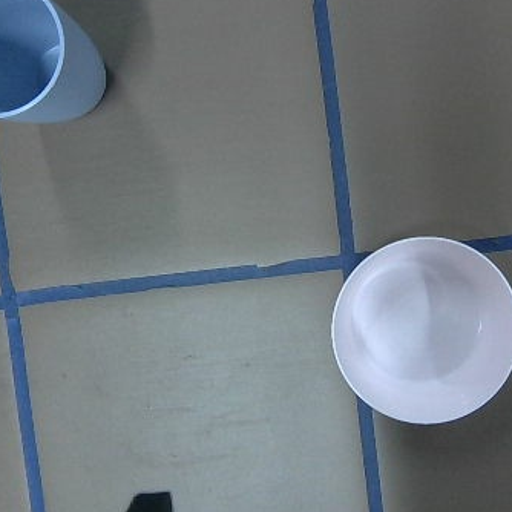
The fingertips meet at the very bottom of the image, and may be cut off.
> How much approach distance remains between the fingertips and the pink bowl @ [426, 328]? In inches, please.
I'd say 13.0 inches.
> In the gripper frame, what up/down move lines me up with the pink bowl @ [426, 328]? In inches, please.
Move 1.4 inches down.
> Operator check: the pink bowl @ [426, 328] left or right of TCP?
The answer is right.
